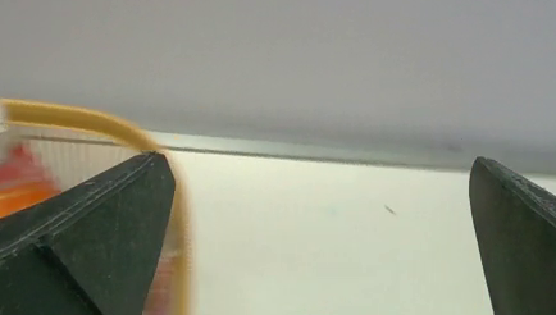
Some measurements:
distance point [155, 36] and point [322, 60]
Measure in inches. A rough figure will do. 8 inches
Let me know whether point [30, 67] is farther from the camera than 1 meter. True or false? False
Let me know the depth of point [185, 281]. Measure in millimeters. 361 millimeters
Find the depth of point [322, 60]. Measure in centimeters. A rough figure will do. 66 centimeters
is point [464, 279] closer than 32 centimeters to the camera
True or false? False
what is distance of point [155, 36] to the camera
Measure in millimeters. 615 millimeters
